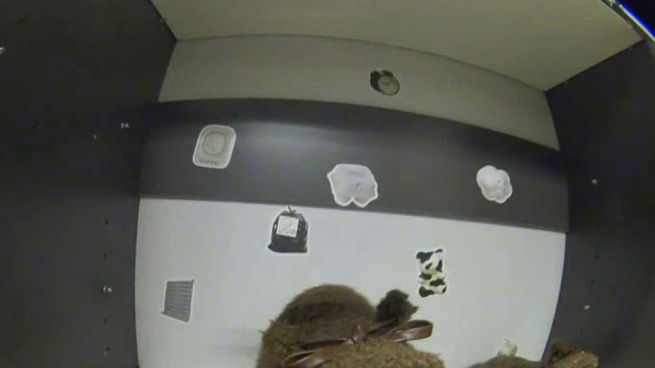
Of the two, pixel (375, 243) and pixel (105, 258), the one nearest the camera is pixel (105, 258).
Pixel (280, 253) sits 0.251 meters from the camera.
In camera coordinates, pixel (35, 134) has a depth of 0.115 meters.
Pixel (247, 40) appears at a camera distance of 0.299 meters.
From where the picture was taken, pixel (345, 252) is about 0.257 meters away.
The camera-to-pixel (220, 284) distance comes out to 0.240 meters.
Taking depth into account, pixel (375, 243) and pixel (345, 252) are 0.028 meters apart.
